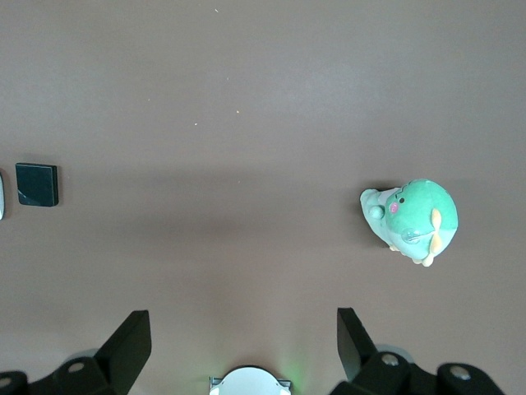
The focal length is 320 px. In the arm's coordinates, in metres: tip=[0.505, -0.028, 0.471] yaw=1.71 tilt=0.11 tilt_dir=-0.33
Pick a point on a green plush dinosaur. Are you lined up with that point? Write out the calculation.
Green plush dinosaur: at (410, 219)
Spot straight below the gripper: (268, 177)
Offset right in the picture ≈ 0.214 m
Offset up in the picture ≈ -0.039 m
Picture right, in the arm's axes = (cos(yaw), sin(yaw)) = (cos(1.71), sin(1.71)) = (-0.139, 0.990)
Picture up, in the arm's axes = (-sin(yaw), cos(yaw)) = (-0.990, -0.139)
Move = offset right · picture right + offset up · picture up = 0.214 · (-0.139, 0.990) + (-0.039) · (-0.990, -0.139) = (0.009, 0.217) m
Target = tip + move = (0.505, -0.028) + (0.009, 0.217) = (0.514, 0.189) m
Length of the move = √(0.009² + 0.217²) = 0.217 m
Lined up (within 0.02 m)? 0.217 ≥ 0.02, so no
